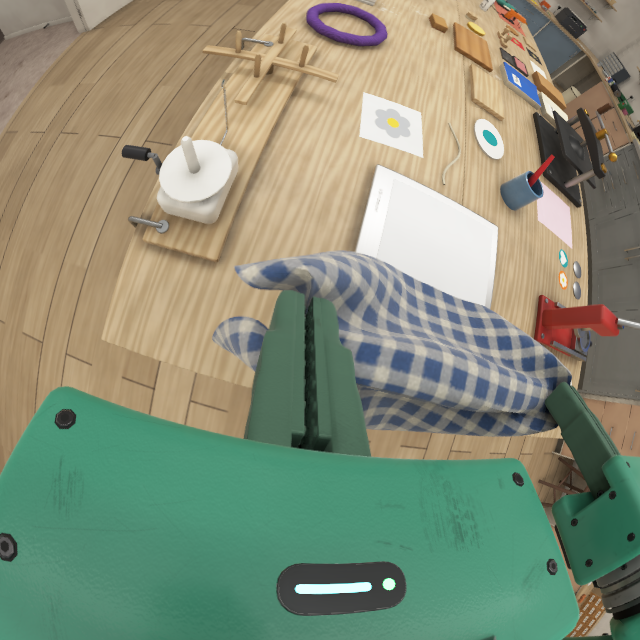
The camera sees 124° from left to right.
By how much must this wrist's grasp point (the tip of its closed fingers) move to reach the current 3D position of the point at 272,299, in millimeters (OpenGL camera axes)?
(-68, 21, -327)

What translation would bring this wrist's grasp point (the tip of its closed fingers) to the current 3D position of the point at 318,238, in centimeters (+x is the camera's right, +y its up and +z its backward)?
(0.6, 12.8, -34.9)

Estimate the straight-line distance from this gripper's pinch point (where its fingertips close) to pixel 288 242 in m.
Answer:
0.360

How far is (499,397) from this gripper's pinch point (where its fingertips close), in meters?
0.139

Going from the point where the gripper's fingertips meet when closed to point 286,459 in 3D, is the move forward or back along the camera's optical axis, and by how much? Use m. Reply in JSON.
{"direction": "back", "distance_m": 0.100}

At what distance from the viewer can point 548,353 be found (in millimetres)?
179

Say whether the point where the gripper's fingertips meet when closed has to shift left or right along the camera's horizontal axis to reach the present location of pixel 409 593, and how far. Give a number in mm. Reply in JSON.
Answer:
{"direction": "right", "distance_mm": 22}

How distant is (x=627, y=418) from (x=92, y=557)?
8.299 ft

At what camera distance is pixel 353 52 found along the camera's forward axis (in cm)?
54.2

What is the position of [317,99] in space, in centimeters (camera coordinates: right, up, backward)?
(-0.5, 47.2, -51.0)

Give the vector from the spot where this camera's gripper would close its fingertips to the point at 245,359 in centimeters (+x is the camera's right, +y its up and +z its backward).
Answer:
(-2.8, -3.1, 0.4)

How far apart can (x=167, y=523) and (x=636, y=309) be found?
104.79 inches

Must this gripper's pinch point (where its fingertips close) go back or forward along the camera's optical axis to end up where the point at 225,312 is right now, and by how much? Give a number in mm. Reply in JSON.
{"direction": "forward", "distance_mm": 310}

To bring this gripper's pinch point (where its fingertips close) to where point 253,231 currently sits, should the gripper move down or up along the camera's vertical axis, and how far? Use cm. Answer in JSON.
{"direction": "up", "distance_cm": 13.6}

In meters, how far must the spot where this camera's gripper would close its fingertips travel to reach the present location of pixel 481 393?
0.122

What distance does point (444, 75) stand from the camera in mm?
604

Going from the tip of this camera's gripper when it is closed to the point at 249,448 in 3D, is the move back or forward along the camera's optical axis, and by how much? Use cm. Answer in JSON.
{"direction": "back", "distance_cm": 10.1}

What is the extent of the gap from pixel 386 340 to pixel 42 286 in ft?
5.761

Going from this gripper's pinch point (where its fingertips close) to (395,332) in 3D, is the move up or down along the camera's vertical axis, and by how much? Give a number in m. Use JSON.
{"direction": "down", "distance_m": 0.020}

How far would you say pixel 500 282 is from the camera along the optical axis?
58.2cm
